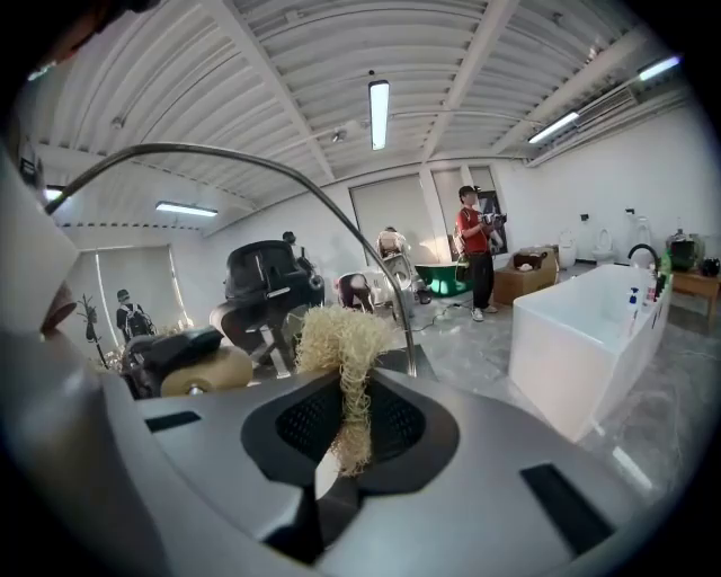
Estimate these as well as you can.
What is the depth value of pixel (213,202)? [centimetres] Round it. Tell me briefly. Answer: Along the camera's viewing axis, pixel (213,202) is 233 centimetres out.
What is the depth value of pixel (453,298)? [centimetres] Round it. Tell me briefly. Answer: Along the camera's viewing axis, pixel (453,298) is 265 centimetres out.
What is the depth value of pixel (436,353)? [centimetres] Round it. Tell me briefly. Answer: Along the camera's viewing axis, pixel (436,353) is 147 centimetres out.
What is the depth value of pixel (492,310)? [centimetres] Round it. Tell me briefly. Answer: Along the camera's viewing axis, pixel (492,310) is 182 centimetres out.
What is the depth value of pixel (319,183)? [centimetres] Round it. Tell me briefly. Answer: Along the camera's viewing axis, pixel (319,183) is 306 centimetres out.
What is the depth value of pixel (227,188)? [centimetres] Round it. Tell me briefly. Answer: Along the camera's viewing axis, pixel (227,188) is 232 centimetres out.
